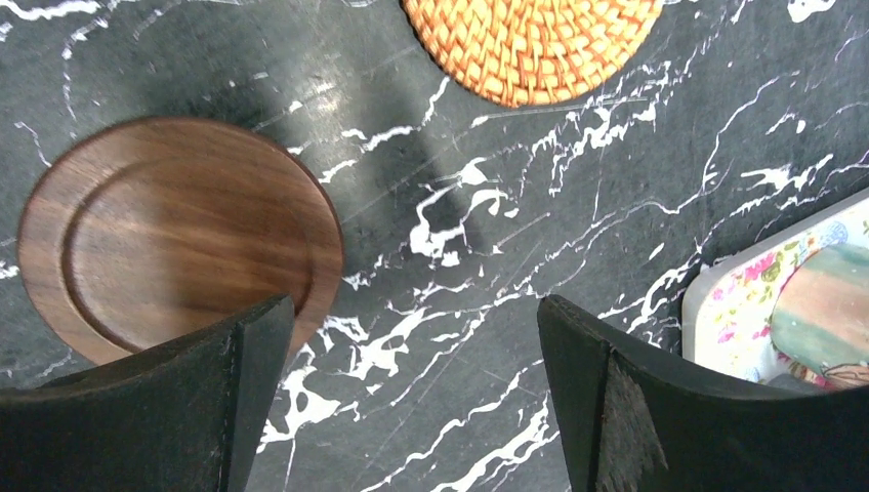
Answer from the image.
To fix the centring error on the dark brown coaster at pixel 179,220, should the camera be rotated right or left?
left
In a 1x2 grid whose cells are indexed by decreasing x, which cell contains the floral tray at pixel 732,296, column 1 or column 0?
column 0
